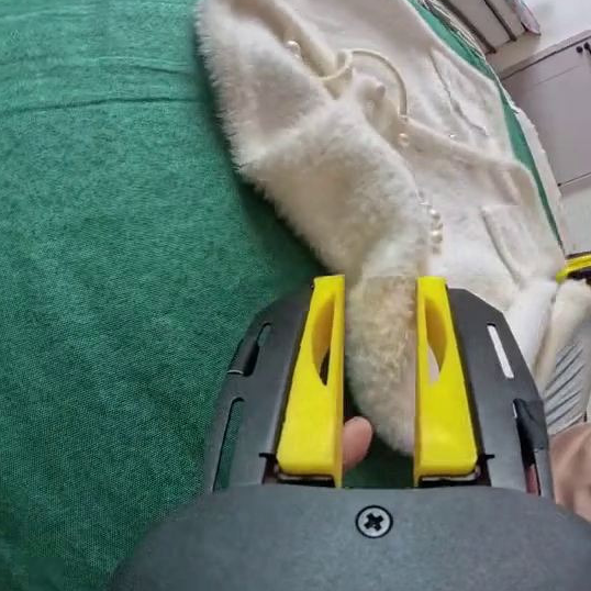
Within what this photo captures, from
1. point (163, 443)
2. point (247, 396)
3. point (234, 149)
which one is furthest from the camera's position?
point (234, 149)

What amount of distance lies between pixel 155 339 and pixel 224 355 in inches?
1.38

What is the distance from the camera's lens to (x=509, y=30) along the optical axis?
1.415 m

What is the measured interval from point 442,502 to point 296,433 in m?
0.038

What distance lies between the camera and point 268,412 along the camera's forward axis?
0.255 ft

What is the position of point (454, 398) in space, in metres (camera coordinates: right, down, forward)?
(0.040, 0.027, 0.070)

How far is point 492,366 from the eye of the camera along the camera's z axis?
0.073 meters

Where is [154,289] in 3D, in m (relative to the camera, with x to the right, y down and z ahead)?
(-0.070, -0.003, 0.148)

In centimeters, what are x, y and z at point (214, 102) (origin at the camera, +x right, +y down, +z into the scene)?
(-5.9, -12.2, 18.0)

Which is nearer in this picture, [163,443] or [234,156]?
[163,443]

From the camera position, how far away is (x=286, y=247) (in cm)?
18.8

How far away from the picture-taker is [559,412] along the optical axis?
1.341ft

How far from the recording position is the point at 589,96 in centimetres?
125.4

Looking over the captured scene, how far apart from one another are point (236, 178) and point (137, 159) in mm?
59

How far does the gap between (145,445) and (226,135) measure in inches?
6.83

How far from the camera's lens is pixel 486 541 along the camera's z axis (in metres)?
0.037

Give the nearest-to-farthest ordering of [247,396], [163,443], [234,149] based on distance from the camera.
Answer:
1. [247,396]
2. [163,443]
3. [234,149]

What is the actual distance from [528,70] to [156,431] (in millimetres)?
2955

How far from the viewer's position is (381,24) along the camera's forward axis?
30.5 cm

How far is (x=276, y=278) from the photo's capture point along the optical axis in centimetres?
18.1

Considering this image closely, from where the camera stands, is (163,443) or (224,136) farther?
(224,136)

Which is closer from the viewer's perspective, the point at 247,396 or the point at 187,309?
the point at 247,396

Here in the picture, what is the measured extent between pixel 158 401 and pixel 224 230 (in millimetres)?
94
